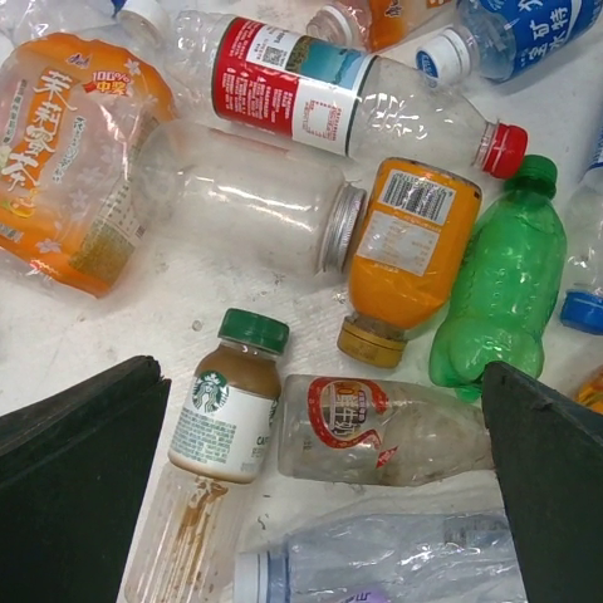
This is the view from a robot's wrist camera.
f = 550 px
For the red label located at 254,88 to get to the orange bottle located at 413,233, it must be dragged across the image to the right.
To reach the red label, the green bottle located at 503,302 would have to move horizontally in the image, toward the left.
the on-screen vertical direction for getting the red label to the orange bottle located at 413,233 is down
The way the green bottle located at 503,302 must go, vertically in the frame, to land at the red label is up.
